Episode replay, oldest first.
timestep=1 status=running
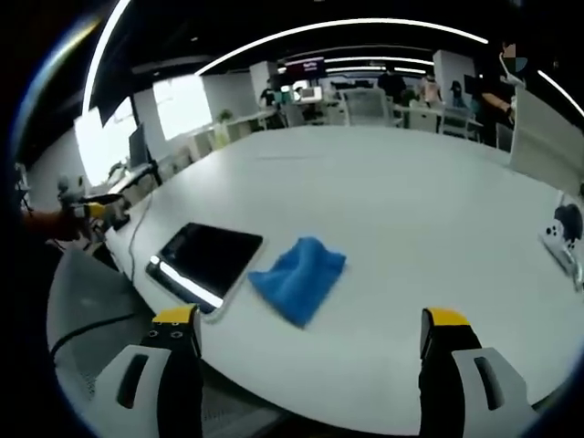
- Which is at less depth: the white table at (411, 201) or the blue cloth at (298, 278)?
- the blue cloth
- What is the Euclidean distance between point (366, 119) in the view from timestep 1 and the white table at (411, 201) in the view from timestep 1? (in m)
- 1.670 meters
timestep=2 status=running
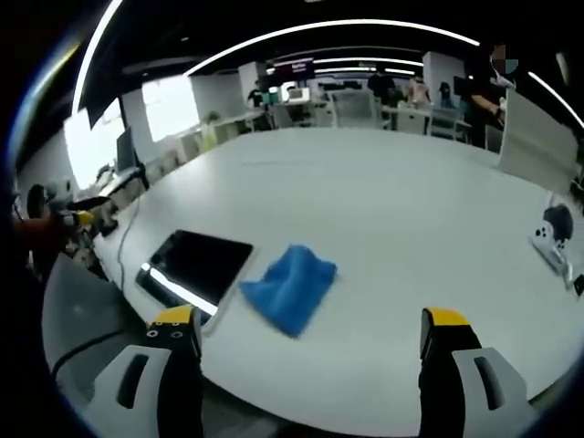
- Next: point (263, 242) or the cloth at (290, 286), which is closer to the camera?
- the cloth at (290, 286)
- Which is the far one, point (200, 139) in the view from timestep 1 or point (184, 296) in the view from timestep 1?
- point (200, 139) in the view from timestep 1
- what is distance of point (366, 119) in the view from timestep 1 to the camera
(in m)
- 1.624 meters
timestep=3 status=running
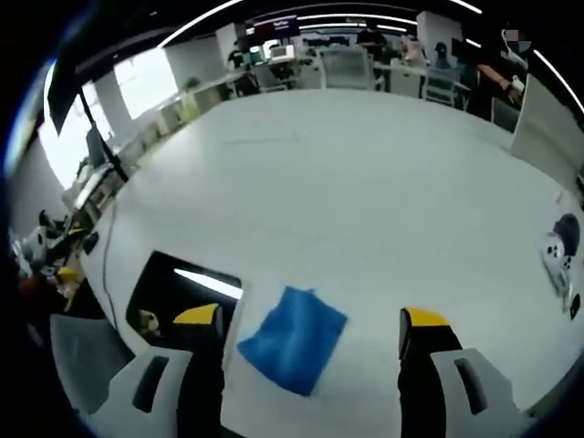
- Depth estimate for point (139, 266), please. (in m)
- 0.277 meters
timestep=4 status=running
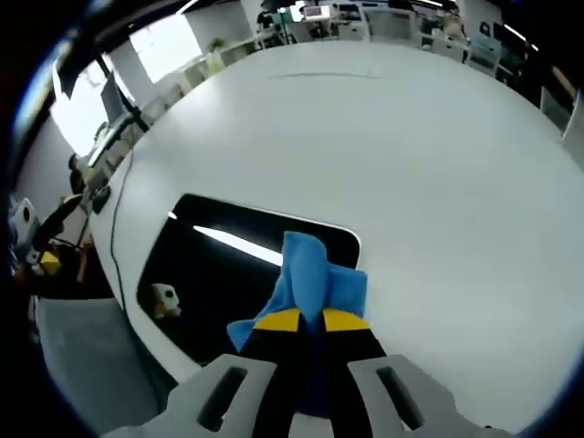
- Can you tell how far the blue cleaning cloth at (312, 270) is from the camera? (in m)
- 0.112 meters
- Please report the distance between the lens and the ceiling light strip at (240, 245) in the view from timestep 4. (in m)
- 0.165 meters
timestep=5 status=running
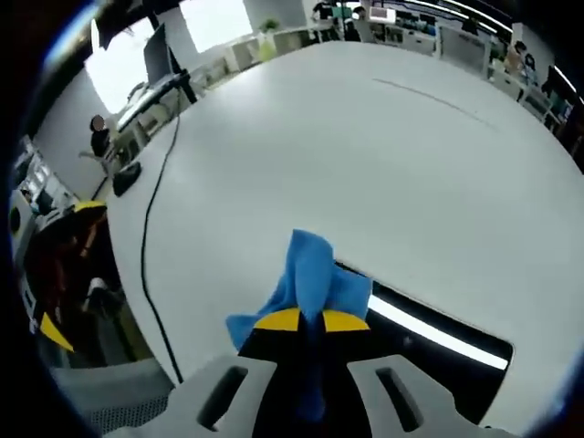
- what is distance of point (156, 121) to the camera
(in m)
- 2.562 meters
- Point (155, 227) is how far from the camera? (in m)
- 0.206 meters
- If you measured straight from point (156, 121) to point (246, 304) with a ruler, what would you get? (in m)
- 4.223 meters
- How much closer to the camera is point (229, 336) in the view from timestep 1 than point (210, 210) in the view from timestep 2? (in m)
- 0.243 meters
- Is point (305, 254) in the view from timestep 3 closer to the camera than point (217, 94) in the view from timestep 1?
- yes
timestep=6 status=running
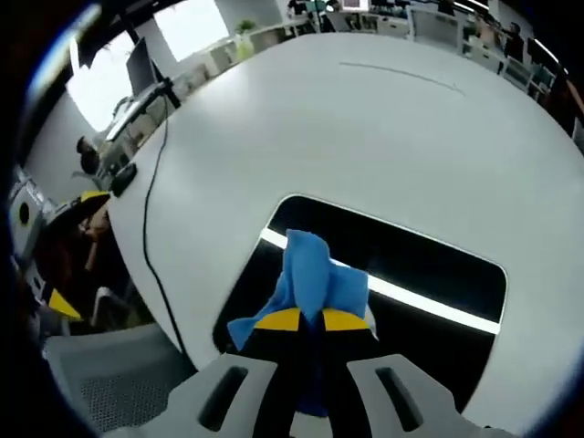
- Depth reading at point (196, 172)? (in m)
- 0.237 meters
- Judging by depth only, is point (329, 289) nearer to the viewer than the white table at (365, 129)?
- yes
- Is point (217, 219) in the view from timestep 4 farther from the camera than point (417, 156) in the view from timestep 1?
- no
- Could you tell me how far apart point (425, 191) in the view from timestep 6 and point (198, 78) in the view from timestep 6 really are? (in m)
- 4.867 meters
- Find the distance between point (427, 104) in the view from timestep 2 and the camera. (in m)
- 2.309 meters
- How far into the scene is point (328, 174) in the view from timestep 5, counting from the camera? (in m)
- 0.191 meters
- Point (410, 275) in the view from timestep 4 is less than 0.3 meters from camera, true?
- yes
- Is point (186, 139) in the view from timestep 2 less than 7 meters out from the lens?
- yes
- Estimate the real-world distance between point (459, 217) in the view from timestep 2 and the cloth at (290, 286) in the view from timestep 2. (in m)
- 0.353 meters
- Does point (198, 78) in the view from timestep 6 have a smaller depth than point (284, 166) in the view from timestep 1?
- no
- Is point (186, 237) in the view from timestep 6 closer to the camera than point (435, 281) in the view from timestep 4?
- no
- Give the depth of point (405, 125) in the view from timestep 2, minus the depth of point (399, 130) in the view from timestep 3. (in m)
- 1.738 meters
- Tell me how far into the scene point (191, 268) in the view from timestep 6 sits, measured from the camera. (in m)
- 0.170 meters
